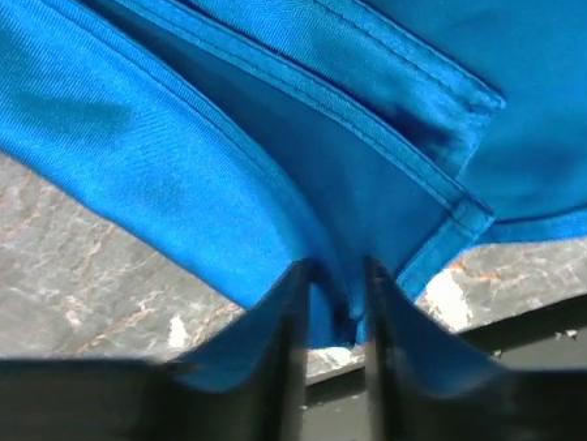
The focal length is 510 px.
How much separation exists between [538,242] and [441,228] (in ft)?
0.153

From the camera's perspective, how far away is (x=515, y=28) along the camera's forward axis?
0.125 meters

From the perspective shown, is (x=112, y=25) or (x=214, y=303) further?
(x=214, y=303)

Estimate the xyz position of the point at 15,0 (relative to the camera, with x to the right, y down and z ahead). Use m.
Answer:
(-0.067, -0.053, 0.128)

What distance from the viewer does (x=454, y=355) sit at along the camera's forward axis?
3.18 inches

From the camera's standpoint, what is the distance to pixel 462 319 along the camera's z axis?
0.207 metres

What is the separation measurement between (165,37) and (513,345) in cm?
18.6

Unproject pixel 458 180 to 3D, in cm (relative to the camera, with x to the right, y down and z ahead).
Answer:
(4.9, -1.2, 14.9)

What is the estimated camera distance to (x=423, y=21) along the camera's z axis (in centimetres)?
12.7

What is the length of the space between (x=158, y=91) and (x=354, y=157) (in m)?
0.055

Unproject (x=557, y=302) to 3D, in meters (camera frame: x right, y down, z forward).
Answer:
(0.107, 0.033, 0.199)

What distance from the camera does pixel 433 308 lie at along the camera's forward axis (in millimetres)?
203

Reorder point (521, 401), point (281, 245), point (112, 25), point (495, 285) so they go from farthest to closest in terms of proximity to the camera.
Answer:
point (495, 285) > point (281, 245) > point (112, 25) > point (521, 401)

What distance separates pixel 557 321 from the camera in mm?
206

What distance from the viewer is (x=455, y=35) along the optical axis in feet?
0.422

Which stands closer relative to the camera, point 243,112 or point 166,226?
point 243,112

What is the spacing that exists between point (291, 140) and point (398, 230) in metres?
0.040

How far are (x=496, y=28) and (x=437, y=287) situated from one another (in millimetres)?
102

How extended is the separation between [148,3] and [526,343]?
19.6 centimetres

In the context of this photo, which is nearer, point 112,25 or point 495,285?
point 112,25

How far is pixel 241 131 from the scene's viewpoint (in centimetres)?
14.2

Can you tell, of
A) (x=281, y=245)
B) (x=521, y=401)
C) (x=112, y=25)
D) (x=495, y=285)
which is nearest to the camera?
(x=521, y=401)

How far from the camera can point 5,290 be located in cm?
20.8
